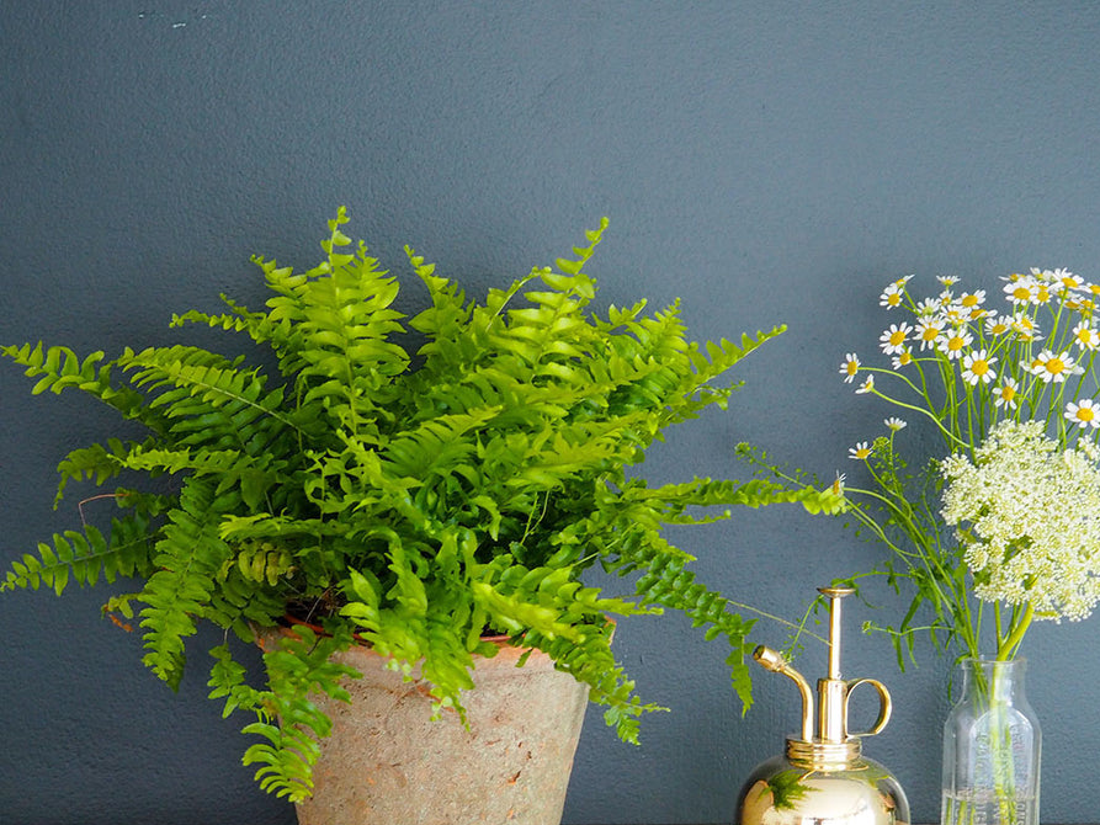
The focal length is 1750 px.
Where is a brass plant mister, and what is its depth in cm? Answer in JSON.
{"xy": [823, 812], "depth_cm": 80.8}
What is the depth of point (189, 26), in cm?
94.6
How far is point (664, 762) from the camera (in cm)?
96.4
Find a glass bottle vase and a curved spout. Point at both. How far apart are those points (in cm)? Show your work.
Glass bottle vase: at (992, 766), depth ≈ 90.4 cm
Curved spout: at (797, 679), depth ≈ 84.8 cm
Offset in the image plane ≈ 11.7 cm
Depth offset = 90.4 − 84.8 = 5.6 cm
Straight-line distance = √(offset in the image plane² + depth offset²) = √(11.7² + 5.6²) = 13.0 cm
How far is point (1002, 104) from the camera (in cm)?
98.5
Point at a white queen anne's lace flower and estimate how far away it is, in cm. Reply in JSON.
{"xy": [1036, 521], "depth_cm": 86.9}
